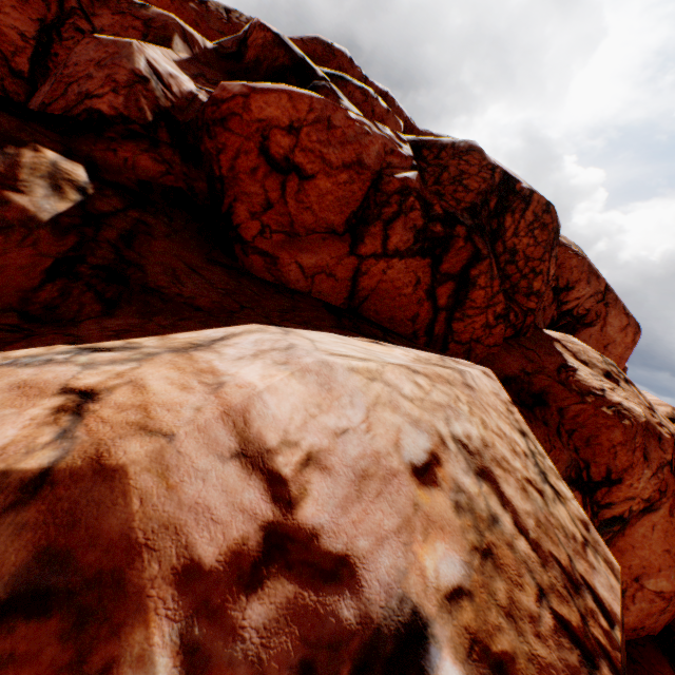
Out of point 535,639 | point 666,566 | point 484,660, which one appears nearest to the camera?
point 484,660

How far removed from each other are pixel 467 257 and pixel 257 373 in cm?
981

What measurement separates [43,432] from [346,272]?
8.83 metres

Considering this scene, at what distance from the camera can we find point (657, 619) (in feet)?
54.2

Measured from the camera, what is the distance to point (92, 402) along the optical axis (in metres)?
3.02

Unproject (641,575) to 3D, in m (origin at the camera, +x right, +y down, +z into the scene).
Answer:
(14.12, 11.03, 15.66)

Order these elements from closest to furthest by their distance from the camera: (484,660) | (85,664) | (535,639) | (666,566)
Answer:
(85,664)
(484,660)
(535,639)
(666,566)

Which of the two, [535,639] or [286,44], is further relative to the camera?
[286,44]

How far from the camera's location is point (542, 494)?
4.59 m

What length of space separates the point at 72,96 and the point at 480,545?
616 inches

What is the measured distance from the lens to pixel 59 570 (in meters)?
1.97

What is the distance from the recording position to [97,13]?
1420 cm

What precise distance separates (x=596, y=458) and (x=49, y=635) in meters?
15.5

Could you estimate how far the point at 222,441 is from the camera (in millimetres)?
2846

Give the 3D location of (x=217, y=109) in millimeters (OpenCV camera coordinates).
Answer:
(-3375, -6438, 9516)

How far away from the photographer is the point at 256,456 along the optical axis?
116 inches

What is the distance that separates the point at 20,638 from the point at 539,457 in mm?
6155

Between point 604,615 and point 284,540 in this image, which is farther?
point 604,615

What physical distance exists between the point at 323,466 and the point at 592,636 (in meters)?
3.00

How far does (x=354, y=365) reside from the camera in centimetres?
459

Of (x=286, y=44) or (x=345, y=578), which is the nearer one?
(x=345, y=578)

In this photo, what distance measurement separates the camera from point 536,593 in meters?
3.19

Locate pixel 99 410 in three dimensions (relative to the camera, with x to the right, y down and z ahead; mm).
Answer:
(-2042, 630, 2898)
